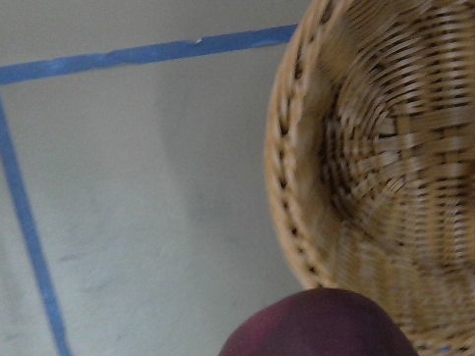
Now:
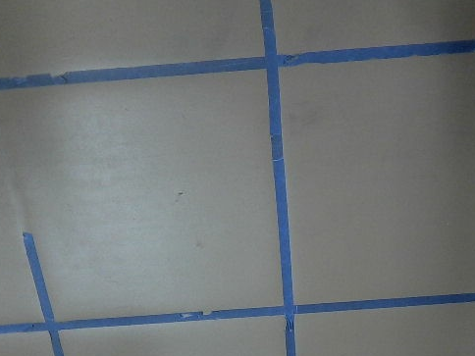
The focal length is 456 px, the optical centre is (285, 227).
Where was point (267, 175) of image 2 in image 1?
out of view
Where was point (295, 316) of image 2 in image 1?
out of view
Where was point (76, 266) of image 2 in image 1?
out of view
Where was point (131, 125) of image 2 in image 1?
out of view
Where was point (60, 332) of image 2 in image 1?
out of view
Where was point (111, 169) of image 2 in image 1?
out of view
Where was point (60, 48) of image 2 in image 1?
out of view
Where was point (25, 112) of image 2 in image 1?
out of view
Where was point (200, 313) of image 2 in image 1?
out of view
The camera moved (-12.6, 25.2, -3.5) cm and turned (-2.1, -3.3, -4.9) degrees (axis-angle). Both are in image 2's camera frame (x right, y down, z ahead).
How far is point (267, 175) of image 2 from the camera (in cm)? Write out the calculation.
Same point in image 1: out of view, so can't triangulate
Depth ≈ 41.9 cm
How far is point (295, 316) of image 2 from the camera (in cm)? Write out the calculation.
Same point in image 1: out of view, so can't triangulate
Depth ≈ 46.8 cm
